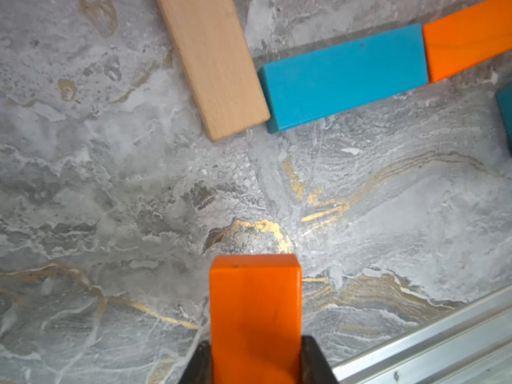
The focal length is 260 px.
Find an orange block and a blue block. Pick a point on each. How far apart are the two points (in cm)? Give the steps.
Orange block: pixel (255, 283), depth ≈ 8.0 cm
Blue block: pixel (315, 84), depth ≈ 15.0 cm
Gap in the image plane ≈ 9.3 cm
Depth gap = 15.0 - 8.0 = 7.0 cm
Straight-line distance = √(gap in the image plane² + depth gap²) = √(9.3² + 7.0²) = 11.6 cm
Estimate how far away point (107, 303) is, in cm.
16.9
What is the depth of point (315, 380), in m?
0.071
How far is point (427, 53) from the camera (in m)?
0.157
